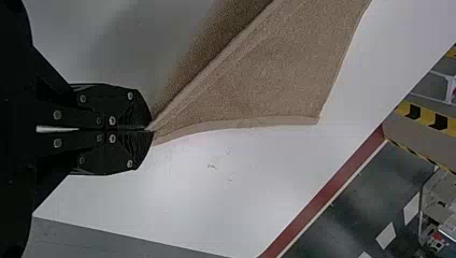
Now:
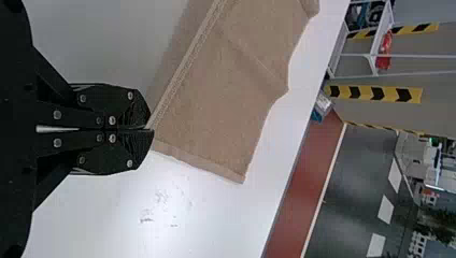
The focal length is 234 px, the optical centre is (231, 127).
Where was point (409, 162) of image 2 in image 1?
[433, 202]
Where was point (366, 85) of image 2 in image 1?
[430, 109]
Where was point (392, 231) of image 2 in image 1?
[382, 256]
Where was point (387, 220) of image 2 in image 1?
[383, 246]
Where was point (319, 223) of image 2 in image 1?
[319, 222]
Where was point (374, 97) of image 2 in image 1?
[435, 125]
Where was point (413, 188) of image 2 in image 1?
[424, 228]
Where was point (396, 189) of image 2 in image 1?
[406, 222]
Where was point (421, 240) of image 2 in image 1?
out of view
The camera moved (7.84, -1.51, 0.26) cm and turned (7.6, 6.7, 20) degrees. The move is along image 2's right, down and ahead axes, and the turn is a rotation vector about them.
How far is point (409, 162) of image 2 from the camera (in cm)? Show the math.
Match in image 1: (433, 202)
Lens distortion: small
With the camera's turn undone = (433, 202) rotated by (-7.6, -6.7, -20) degrees = (412, 162)
Shift in x = 412 - 409 = 3 px, too small to triangulate
Depth ≈ 675.4 cm
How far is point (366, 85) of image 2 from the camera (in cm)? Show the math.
Match in image 1: (430, 109)
Lens distortion: small
With the camera's turn undone = (430, 109) rotated by (-7.6, -6.7, -20) degrees = (374, 84)
Shift in x = 374 - 366 = 8 px, too small to triangulate
Depth ≈ 210.3 cm
